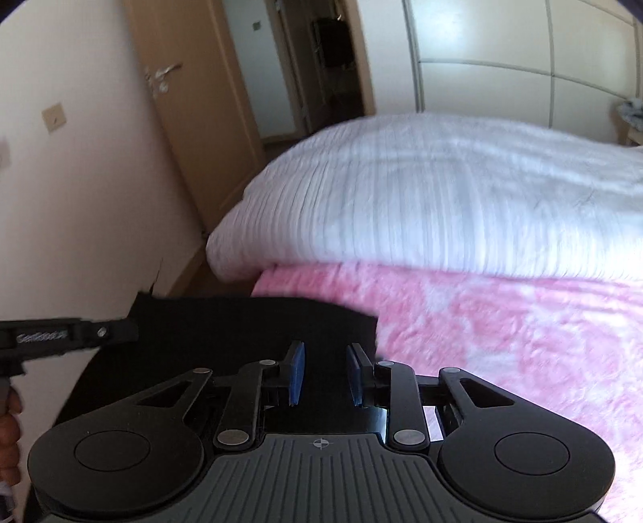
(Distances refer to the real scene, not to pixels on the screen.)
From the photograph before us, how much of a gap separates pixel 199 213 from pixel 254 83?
166.7cm

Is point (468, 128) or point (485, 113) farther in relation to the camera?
point (485, 113)

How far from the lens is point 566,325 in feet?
1.151

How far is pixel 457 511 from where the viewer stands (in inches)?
1.41

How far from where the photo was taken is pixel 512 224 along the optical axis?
0.383 metres

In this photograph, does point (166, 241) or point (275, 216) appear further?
point (166, 241)

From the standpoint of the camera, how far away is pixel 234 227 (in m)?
0.535

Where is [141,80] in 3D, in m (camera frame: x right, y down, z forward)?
(-0.770, -0.858, 0.901)

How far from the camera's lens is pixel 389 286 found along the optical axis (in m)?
0.467

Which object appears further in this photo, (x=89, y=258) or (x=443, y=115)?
(x=89, y=258)

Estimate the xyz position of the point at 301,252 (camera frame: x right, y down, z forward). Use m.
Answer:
(-0.031, -0.046, 0.468)

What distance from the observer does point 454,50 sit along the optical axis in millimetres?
1120

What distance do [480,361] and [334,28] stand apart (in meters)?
3.525

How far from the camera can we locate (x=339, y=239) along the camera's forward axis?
17.63 inches

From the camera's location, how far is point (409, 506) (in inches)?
1.53

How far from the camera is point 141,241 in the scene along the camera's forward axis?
3.534ft

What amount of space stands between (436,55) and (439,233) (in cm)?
142.3

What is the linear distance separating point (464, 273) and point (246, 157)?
1574 millimetres

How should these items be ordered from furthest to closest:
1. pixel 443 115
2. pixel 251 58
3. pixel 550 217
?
pixel 251 58
pixel 443 115
pixel 550 217

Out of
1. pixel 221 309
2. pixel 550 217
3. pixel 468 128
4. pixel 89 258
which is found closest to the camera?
pixel 221 309

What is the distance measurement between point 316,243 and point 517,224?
0.316 m

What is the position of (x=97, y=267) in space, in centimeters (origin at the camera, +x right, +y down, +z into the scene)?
(-81.5, -5.0, 87.1)

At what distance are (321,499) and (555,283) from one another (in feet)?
1.761
